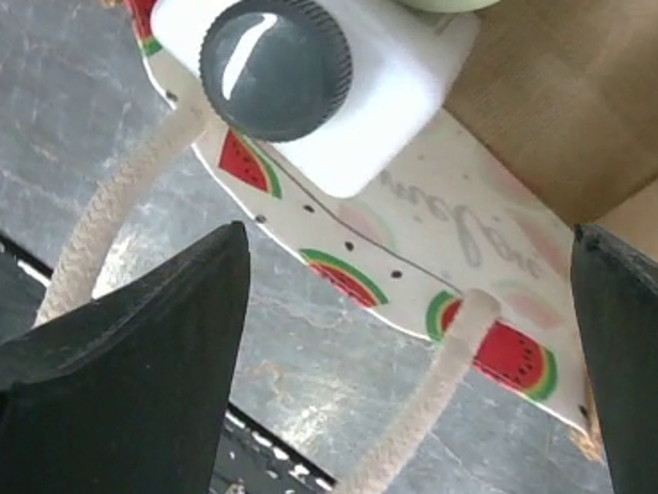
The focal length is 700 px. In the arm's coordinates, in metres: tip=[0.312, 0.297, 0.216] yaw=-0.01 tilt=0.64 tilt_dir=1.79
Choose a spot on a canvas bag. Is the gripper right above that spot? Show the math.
Canvas bag: pixel (628, 99)
Spot straight below the gripper: (477, 96)
Gap right in the image: about 0.071 m
Gap up in the image: about 0.001 m
Image right, in the arm's axes = (cos(yaw), sin(yaw)) = (cos(-0.01), sin(-0.01)) = (1.000, -0.010)
Image up, in the arm's axes = (-sin(yaw), cos(yaw)) = (0.010, 1.000)
Move = gap right * image right + gap up * image up = 0.071 * (1.000, -0.010) + 0.001 * (0.010, 1.000) = (0.071, 0.000) m
Goal = tip + move = (0.312, 0.297) + (0.071, 0.000) = (0.383, 0.297) m
Length of the move = sqrt(0.071^2 + 0.000^2) = 0.071 m
Lined up (within 0.02 m)? 0.071 >= 0.02, so no
